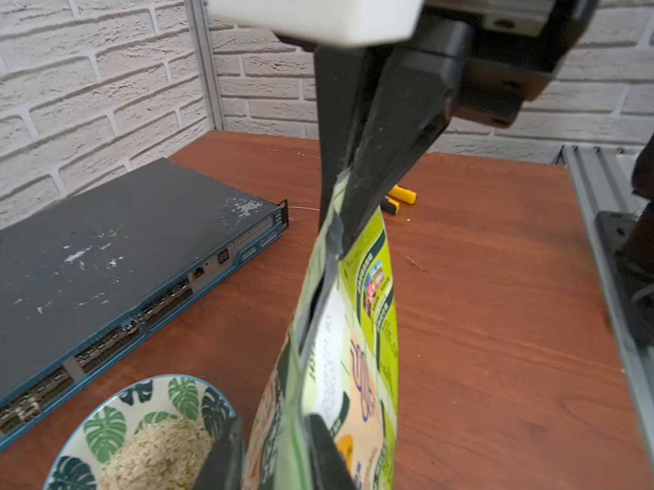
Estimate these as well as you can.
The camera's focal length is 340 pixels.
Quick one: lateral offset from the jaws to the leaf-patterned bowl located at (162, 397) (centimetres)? Left: 8.3 cm
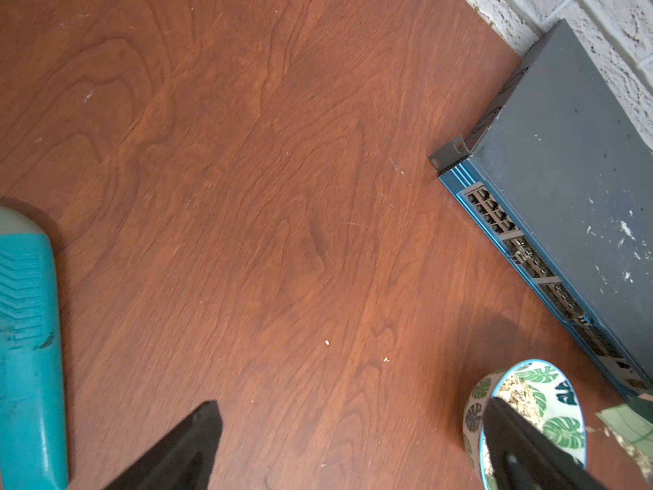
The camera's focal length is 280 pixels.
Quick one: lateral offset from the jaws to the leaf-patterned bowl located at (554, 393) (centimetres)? Right: 18.3 cm
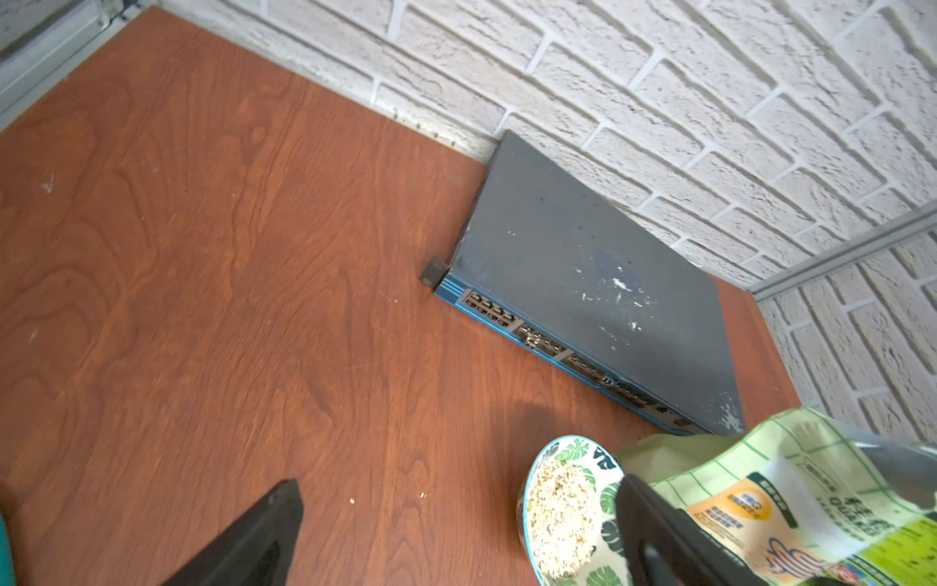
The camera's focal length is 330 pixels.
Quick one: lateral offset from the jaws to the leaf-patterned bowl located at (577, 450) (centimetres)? Right: 10.6 cm
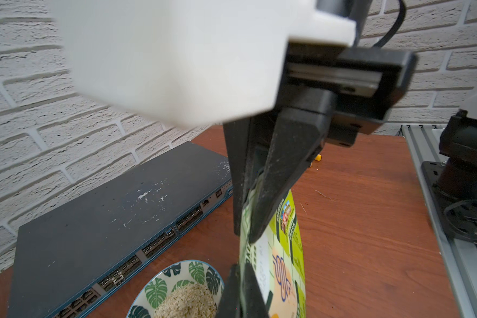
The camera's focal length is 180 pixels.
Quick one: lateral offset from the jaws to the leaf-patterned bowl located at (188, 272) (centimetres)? Left: 7.7 cm
